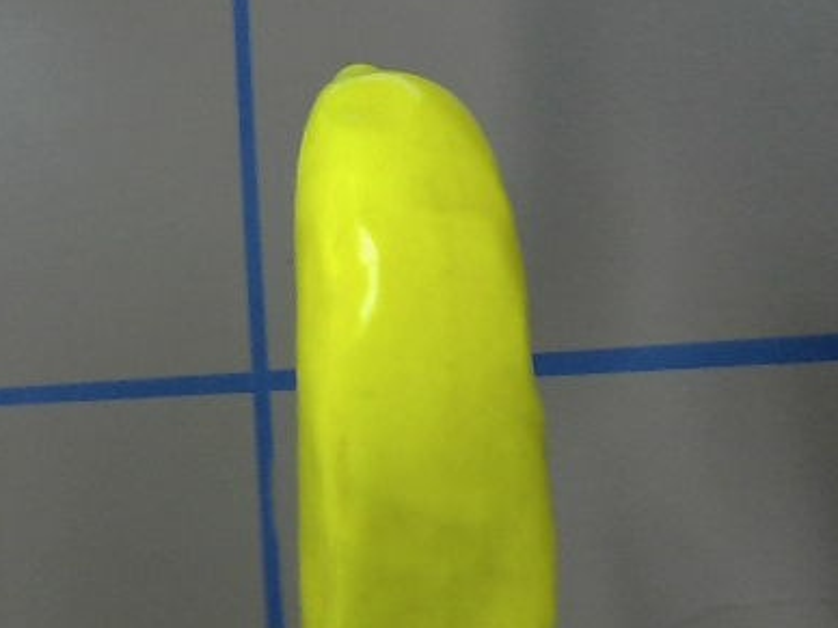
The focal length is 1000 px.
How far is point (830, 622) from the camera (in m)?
0.363
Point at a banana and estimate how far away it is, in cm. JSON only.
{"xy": [426, 506], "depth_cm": 10.7}
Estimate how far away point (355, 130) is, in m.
0.131
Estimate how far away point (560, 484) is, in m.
0.417
